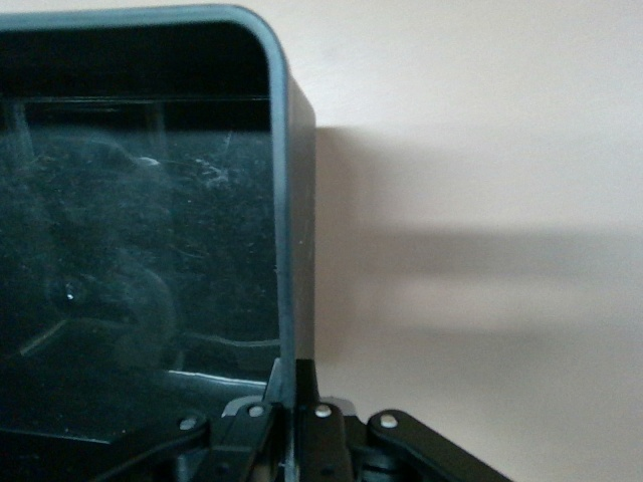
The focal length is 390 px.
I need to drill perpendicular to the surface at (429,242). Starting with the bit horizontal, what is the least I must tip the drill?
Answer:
about 90°
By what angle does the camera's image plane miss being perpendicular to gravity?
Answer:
about 14°
